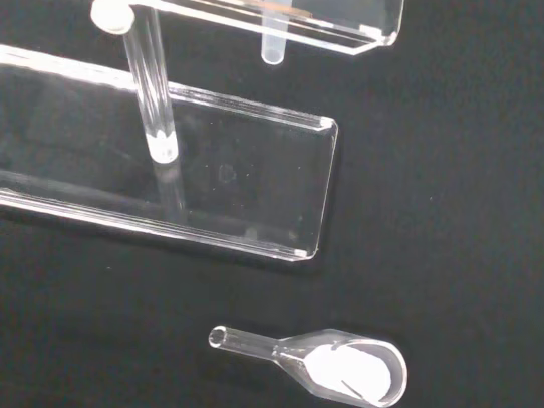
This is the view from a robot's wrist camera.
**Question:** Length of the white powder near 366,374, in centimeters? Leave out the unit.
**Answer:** 4.7

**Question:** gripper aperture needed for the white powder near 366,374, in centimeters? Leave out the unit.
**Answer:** 2.4

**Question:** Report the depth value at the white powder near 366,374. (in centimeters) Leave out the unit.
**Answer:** 32.8

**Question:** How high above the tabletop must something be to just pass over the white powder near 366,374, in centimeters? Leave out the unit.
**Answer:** 1.5

